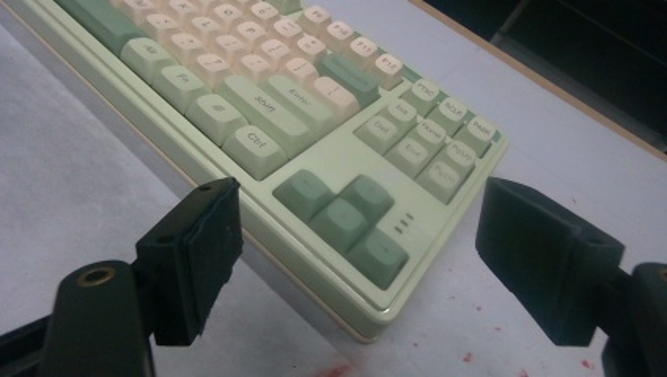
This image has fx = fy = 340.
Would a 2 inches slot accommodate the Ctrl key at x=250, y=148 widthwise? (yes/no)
Yes.
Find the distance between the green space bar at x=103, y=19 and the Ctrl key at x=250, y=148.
They're about 4.0 inches apart.
